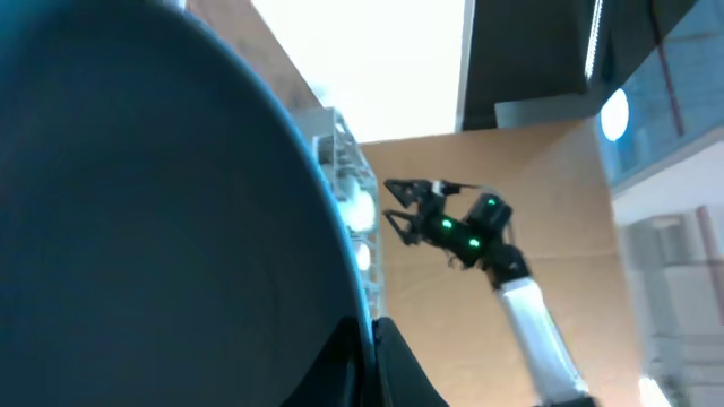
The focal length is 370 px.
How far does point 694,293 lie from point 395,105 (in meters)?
3.281

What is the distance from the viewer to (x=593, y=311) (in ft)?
3.441

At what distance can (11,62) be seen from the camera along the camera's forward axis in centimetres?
11.2

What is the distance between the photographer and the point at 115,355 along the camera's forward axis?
0.417 ft

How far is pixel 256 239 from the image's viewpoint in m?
0.114

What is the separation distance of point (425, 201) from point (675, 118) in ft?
7.679

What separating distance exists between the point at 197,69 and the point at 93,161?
0.055 meters

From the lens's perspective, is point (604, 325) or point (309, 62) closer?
point (309, 62)

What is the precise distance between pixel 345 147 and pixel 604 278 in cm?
84.1

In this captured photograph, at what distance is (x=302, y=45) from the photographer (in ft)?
2.496

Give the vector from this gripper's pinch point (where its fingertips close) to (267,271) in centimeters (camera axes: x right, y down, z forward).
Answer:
(-2.9, -1.3, 1.9)

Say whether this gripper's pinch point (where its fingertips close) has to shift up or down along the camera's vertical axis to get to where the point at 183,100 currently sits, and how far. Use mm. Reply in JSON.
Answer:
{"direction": "up", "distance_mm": 65}

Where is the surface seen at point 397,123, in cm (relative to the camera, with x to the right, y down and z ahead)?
(10.4, -25.9, 117.8)

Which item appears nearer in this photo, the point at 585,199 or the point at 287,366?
the point at 287,366

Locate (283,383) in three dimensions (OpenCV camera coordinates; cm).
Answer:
(-2.6, 5.6, 11.5)

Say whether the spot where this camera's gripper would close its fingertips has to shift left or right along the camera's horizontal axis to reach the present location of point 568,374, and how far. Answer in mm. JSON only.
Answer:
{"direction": "right", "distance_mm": 290}

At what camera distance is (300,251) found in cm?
10.8

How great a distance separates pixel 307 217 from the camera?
4.09 inches

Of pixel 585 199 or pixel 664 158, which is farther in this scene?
pixel 664 158

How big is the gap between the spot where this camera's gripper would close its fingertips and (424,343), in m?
1.087

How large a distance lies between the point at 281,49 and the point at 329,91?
22.8cm

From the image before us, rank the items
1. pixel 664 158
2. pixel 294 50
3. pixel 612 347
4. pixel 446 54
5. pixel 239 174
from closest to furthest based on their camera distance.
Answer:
pixel 239 174 < pixel 294 50 < pixel 446 54 < pixel 612 347 < pixel 664 158

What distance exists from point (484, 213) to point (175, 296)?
0.592 m

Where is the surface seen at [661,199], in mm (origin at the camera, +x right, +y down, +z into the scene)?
(2122, -38, 2606)

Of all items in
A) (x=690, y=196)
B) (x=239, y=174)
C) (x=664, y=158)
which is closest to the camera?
(x=239, y=174)

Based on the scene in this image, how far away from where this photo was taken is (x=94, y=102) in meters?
0.117

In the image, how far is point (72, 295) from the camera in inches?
5.08
